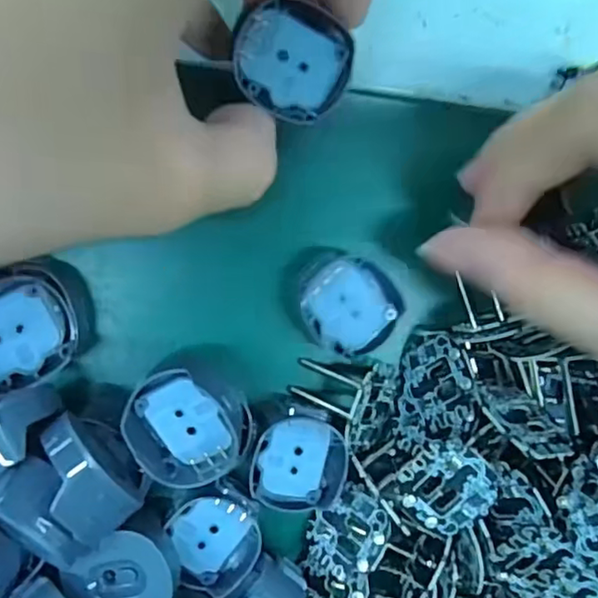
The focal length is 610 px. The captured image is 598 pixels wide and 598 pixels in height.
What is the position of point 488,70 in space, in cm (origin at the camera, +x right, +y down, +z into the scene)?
(5.2, -6.3, 16.7)

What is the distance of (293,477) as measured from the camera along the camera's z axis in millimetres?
163

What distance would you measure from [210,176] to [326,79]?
51 mm

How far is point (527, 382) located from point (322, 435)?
0.06 m

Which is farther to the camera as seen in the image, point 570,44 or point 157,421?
point 570,44

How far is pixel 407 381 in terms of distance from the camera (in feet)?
0.55

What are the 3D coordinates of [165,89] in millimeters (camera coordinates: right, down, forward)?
(-20, -32, 92)

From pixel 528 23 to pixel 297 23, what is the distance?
73 millimetres

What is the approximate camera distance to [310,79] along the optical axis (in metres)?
0.14

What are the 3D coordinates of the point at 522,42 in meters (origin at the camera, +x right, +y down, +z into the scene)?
(0.062, -0.071, 0.169)

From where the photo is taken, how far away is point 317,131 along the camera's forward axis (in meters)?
0.17

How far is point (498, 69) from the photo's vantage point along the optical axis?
0.17 m

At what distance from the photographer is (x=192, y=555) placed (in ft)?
0.52

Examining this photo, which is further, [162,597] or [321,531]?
[321,531]

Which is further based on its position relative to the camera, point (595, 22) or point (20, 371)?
point (595, 22)

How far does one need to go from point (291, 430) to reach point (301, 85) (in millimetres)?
86

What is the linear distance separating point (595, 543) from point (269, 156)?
0.12m

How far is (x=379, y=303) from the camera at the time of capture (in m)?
0.16

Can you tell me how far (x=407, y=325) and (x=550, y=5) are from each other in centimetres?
9.7

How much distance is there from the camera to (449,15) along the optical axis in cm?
16.5

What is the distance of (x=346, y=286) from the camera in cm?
16.0
